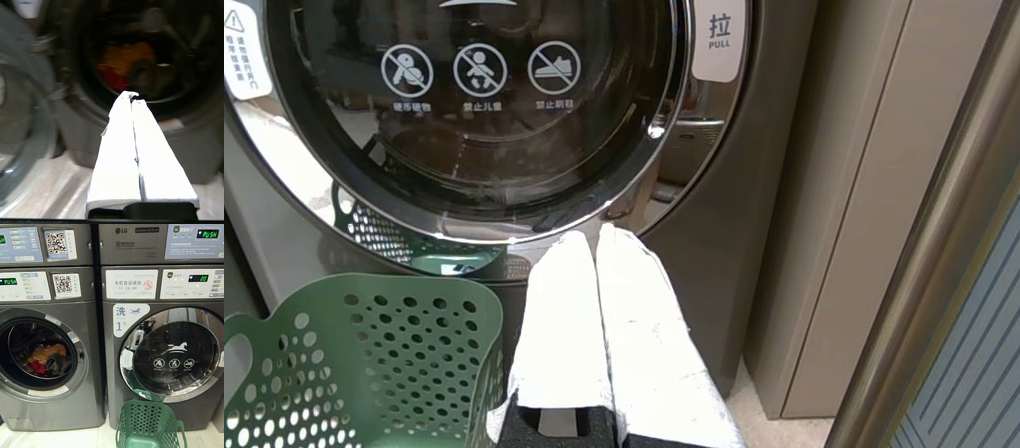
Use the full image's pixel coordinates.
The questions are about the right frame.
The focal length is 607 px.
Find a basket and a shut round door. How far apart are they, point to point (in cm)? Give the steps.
Basket: pixel (322, 436), depth ~ 80.5 cm
Shut round door: pixel (477, 76), depth ~ 60.7 cm
Offset across the image ~ 47.2 cm
Depth offset = 80.5 - 60.7 = 19.8 cm
Distance = sqrt(offset across the image**2 + depth offset**2) = sqrt(47.2**2 + 19.8**2) = 51.2 cm
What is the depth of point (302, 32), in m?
0.580
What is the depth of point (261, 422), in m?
0.685
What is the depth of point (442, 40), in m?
0.586
